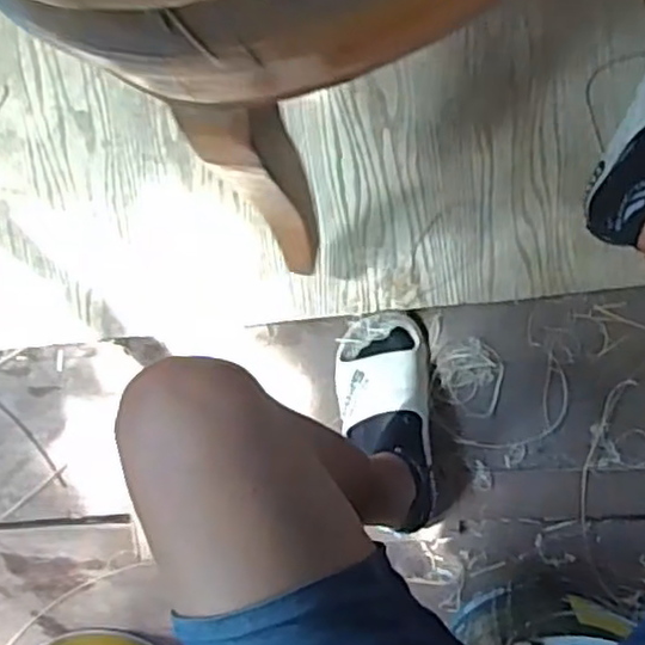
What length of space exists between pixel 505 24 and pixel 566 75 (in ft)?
0.283

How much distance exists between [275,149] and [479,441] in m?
0.415

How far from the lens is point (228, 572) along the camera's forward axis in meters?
0.442

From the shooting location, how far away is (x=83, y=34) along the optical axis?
1.592 ft

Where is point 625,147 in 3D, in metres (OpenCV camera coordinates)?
(0.314, -0.179, 0.794)

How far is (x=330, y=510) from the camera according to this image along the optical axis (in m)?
0.480

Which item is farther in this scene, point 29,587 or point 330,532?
point 29,587

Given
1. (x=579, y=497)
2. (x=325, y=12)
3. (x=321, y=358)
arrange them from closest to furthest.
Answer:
(x=325, y=12)
(x=579, y=497)
(x=321, y=358)

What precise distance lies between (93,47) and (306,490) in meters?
0.290

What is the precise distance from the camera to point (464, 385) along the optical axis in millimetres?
881

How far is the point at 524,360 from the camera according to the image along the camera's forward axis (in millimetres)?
870

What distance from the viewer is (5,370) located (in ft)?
3.261

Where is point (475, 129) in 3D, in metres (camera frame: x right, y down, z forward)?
(0.173, -0.210, 0.874)

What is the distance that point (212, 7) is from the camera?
1.507 ft

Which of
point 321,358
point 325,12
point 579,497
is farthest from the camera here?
point 321,358

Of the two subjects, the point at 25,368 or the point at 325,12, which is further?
the point at 25,368

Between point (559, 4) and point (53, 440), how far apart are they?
30.33 inches

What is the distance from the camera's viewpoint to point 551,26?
85.4 cm

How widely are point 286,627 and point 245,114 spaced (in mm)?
340

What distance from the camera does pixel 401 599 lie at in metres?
0.491

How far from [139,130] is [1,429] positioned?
1.304 ft

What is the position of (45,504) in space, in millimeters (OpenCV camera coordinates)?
(-338, 230, 990)

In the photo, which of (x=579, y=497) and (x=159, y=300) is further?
(x=159, y=300)
